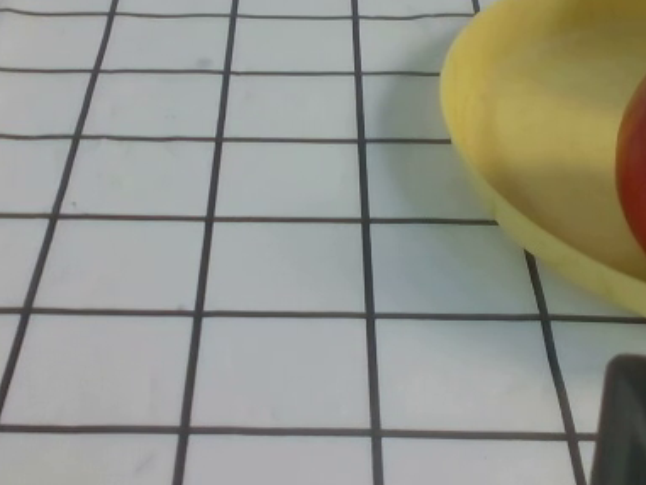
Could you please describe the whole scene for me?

A white surface with a grid of dark lines fills most of the view. At the upper right is part of a yellow dish holding a smooth, rounded red object that is cut off by the edge of the picture. A dark shape, probably part of the gripper, is visible at the lower right.

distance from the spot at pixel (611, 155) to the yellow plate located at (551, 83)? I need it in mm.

About 42 mm.

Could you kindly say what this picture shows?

The picture shows a white surface with a dark grid pattern and part of a yellow dish with a rounded red item in it.

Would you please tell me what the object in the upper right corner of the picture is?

A yellow dish, partly in view.

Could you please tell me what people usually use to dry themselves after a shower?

A towel.

